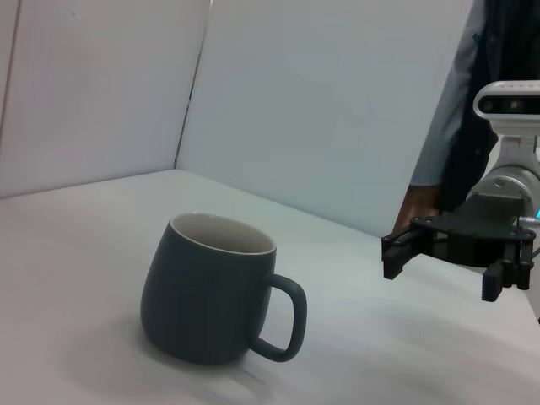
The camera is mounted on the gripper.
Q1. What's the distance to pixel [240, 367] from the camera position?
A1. 0.370 metres.

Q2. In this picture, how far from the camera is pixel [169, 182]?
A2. 0.822 metres.

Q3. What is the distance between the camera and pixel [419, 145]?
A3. 0.783 metres.

